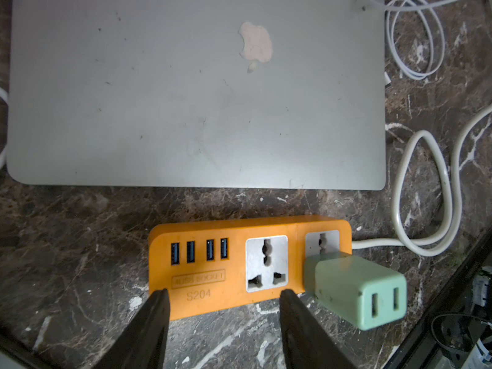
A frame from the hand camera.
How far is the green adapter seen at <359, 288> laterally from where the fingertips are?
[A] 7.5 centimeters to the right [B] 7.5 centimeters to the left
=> A
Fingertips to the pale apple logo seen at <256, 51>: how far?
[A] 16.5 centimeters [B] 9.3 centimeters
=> A
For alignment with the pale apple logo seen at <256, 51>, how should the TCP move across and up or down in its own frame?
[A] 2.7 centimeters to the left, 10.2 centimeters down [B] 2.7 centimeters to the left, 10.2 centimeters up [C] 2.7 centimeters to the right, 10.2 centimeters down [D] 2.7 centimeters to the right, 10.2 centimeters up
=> D
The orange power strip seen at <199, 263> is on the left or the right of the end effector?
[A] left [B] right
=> A
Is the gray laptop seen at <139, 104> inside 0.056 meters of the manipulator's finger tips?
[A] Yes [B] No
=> B
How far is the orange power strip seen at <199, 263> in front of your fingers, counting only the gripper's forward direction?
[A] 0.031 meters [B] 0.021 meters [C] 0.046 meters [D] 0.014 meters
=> A
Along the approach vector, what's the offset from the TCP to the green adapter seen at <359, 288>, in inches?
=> 0.6 inches
